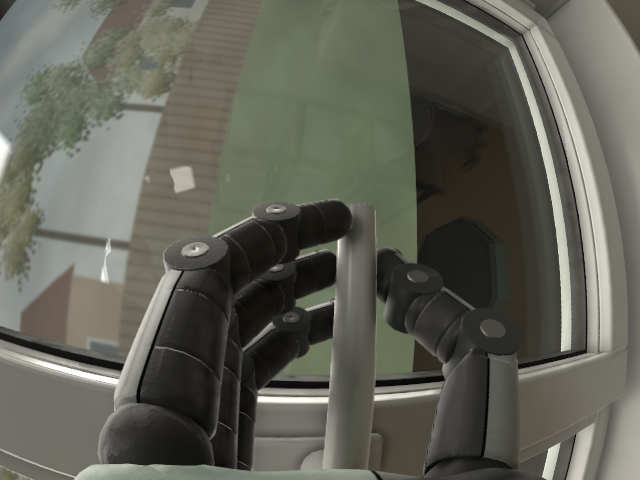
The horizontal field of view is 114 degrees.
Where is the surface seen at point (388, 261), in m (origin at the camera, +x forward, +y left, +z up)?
(0.122, -0.026, -0.008)

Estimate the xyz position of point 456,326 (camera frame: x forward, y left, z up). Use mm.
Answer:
(91, -42, -27)

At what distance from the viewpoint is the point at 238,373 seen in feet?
0.262

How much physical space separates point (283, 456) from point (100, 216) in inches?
78.67

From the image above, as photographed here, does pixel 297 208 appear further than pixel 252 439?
Yes

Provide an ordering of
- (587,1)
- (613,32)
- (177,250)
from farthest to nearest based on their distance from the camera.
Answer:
(587,1)
(613,32)
(177,250)

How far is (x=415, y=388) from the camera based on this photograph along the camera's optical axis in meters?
0.188

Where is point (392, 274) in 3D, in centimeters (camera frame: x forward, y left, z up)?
(11.3, -2.6, -1.2)

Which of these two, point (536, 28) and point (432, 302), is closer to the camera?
point (432, 302)

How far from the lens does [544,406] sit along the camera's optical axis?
0.190m

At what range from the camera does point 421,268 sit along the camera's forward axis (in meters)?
0.116

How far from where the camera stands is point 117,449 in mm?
31

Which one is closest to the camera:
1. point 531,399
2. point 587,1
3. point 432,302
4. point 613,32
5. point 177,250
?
point 177,250

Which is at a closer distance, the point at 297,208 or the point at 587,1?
the point at 297,208

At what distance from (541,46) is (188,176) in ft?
6.139

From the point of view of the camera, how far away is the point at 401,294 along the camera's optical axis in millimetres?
107

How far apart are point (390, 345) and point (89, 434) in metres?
2.035

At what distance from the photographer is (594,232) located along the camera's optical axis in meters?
0.285

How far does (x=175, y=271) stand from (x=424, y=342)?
7.9cm

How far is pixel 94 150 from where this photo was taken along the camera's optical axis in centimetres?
167.2

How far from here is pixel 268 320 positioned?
104 mm

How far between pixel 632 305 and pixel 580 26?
474 millimetres

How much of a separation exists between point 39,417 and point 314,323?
0.156 metres
